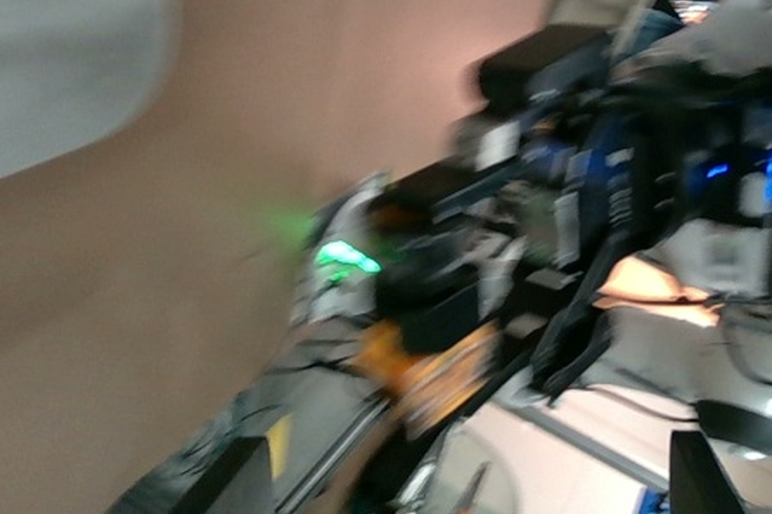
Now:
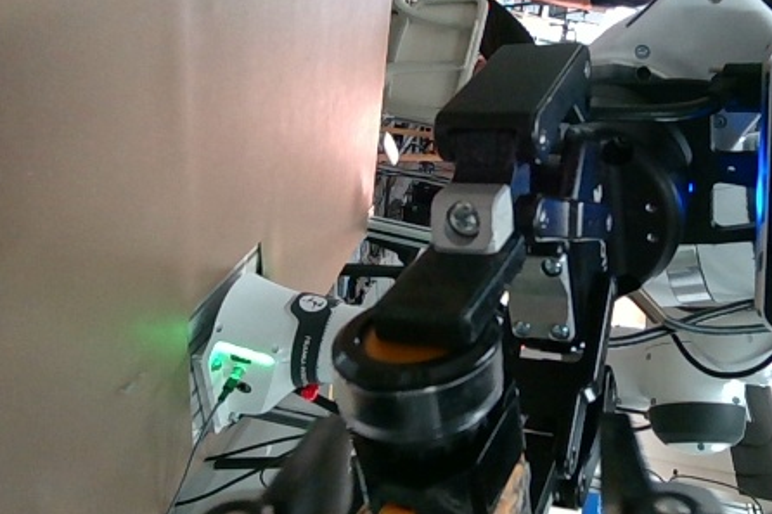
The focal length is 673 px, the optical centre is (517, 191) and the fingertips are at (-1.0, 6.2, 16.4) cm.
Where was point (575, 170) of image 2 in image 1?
[591, 129]
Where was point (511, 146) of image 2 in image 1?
[512, 92]
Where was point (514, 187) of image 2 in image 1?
[520, 128]
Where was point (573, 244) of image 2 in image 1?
[583, 193]
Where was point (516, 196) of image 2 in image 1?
[519, 135]
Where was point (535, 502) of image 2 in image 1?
[501, 367]
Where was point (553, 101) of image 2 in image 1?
[563, 65]
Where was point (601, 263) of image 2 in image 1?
[609, 215]
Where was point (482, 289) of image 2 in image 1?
[456, 190]
